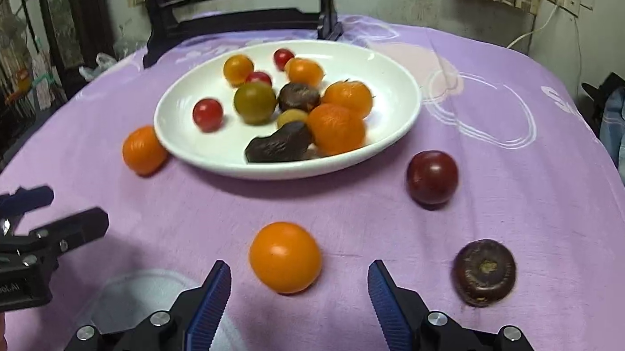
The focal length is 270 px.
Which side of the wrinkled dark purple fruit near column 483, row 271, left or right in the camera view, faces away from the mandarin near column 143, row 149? right
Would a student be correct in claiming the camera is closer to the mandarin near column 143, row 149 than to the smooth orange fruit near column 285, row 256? no
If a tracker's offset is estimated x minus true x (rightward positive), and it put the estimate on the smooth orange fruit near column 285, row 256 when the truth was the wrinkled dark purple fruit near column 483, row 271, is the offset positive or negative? negative
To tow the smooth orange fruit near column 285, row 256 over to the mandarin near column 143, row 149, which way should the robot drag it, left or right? left
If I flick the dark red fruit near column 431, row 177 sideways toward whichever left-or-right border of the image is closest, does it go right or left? right
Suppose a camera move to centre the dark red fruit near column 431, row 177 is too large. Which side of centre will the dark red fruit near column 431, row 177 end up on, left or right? left
